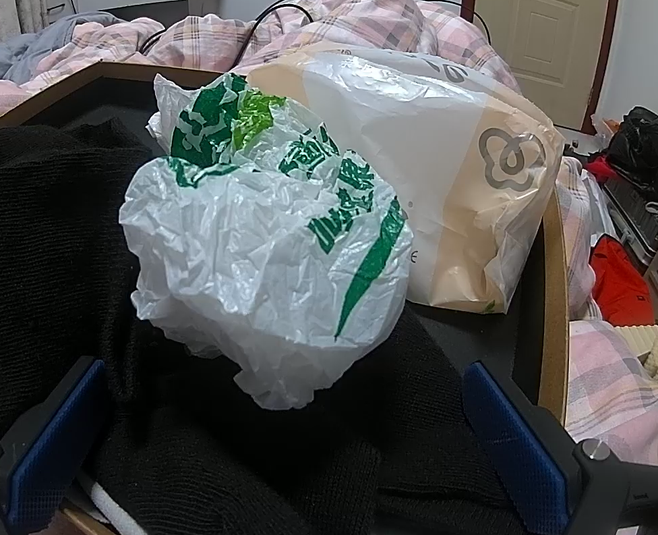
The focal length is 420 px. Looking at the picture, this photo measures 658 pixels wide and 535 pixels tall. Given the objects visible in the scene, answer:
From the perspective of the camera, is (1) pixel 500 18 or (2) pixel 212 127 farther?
(1) pixel 500 18

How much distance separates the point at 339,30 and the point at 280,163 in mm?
379

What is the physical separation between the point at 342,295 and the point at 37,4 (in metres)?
2.026

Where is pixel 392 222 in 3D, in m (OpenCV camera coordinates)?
(0.013, -0.009, 0.086)

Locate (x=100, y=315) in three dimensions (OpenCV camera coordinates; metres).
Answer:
(-0.060, 0.014, 0.099)

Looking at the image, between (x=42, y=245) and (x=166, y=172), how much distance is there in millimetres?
47

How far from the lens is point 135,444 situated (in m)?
0.085

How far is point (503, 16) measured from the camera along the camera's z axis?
65.45 inches

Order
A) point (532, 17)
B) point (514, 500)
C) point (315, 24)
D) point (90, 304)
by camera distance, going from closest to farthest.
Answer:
point (514, 500), point (90, 304), point (315, 24), point (532, 17)

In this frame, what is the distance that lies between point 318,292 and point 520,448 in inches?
2.05

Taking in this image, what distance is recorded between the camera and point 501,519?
0.076 meters

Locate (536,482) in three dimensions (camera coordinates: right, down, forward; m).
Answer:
(0.040, 0.040, 0.064)

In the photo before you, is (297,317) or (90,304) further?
(90,304)

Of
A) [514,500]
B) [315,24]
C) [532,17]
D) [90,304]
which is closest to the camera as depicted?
[514,500]

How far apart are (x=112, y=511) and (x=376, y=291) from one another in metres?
0.076

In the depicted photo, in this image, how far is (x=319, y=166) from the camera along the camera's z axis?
0.088 meters

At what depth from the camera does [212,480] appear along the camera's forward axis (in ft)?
0.254

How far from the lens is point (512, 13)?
1643 mm

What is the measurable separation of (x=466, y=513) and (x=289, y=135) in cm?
9.6

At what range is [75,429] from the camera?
0.237 ft

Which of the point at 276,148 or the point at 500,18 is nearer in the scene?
the point at 276,148

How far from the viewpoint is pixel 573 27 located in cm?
162.2

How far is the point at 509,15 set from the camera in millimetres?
1650
